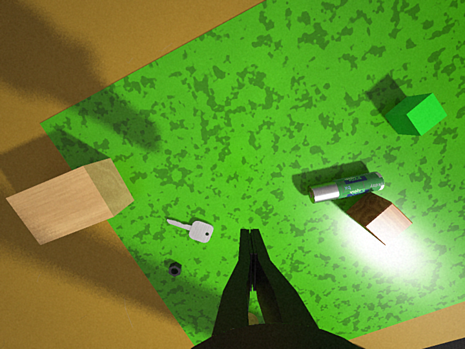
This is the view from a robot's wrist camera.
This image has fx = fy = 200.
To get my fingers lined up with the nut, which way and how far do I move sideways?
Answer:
7.7cm left
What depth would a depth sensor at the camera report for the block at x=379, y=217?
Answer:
~17.6cm
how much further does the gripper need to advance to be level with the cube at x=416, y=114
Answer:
~5.5cm
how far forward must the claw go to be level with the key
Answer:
~7.6cm
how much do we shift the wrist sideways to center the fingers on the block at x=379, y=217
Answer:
12.0cm right
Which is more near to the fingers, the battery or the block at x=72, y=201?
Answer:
the battery
